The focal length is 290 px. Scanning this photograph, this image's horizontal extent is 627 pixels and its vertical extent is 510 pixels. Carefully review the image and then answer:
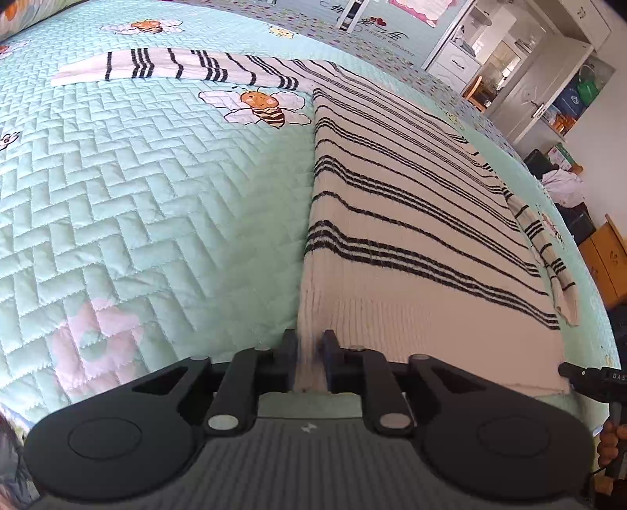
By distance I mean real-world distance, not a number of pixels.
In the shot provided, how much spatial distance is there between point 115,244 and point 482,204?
1.460 feet

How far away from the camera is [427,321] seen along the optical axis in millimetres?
191

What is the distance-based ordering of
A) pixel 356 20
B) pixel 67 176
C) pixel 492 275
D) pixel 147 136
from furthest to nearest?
pixel 356 20, pixel 492 275, pixel 147 136, pixel 67 176

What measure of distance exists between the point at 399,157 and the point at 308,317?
0.265 m

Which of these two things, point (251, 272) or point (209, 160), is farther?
point (209, 160)

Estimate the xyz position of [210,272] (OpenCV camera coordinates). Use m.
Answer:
(-0.056, 0.004, 0.159)

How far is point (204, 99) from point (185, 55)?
120 millimetres

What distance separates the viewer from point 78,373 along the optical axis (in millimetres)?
96

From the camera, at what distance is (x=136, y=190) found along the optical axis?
6.60 inches

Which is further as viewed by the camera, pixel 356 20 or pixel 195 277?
pixel 356 20

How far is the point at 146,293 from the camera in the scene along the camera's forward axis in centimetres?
13.4

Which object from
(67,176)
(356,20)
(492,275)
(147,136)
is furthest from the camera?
(356,20)

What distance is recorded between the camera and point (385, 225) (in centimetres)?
23.3

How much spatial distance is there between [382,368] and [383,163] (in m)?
0.270

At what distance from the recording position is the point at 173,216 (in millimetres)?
170

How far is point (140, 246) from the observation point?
14.7 cm

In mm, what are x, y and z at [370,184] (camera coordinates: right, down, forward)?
(57, -76, 260)

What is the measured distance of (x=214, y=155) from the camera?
21.9cm

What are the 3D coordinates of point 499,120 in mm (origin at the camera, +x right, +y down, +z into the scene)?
(2084, -1593, 2387)

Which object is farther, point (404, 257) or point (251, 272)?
point (404, 257)

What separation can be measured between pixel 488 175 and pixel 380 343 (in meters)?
0.497

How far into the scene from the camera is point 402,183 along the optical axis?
290 mm

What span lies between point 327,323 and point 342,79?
46.0cm
